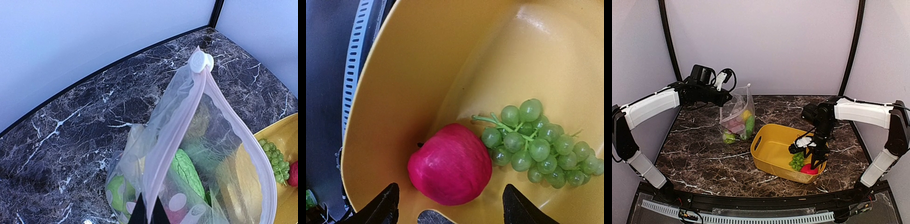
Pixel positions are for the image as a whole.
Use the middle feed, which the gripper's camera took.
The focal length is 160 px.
- I want to touch the red apple at pixel <451, 163>. How should I move, in my own frame?
- Left 0.0 centimeters, up 0.6 centimeters, forward 2.3 centimeters
